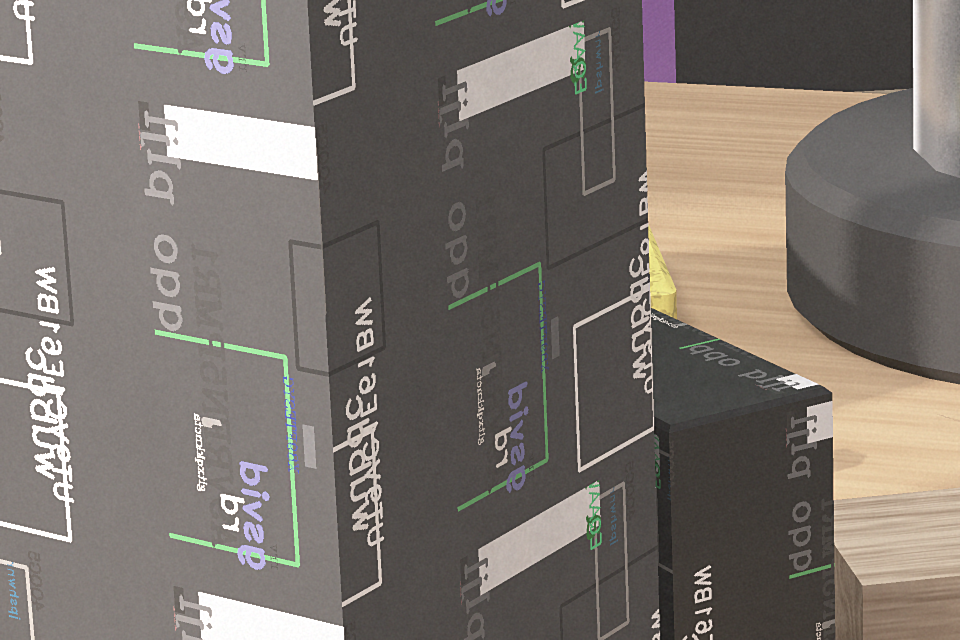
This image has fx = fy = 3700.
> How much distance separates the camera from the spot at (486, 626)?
18.1 inches.
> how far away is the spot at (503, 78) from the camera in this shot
17.5 inches.
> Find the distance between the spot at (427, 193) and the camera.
17.1 inches.
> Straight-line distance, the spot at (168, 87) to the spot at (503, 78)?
1.7 inches.
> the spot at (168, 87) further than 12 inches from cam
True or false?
True.
